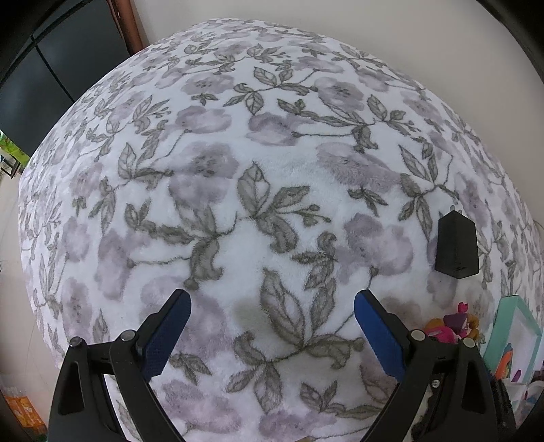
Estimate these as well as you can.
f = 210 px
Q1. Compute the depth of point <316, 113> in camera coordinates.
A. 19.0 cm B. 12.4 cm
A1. A

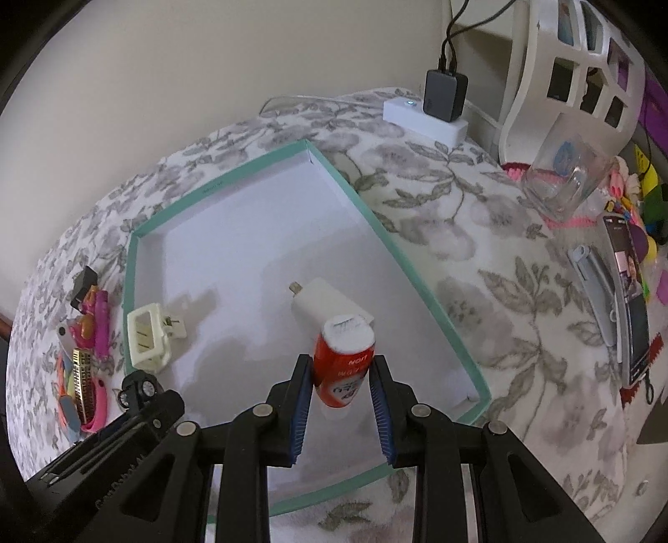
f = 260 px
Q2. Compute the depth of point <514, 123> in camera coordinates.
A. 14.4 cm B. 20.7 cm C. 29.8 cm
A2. B

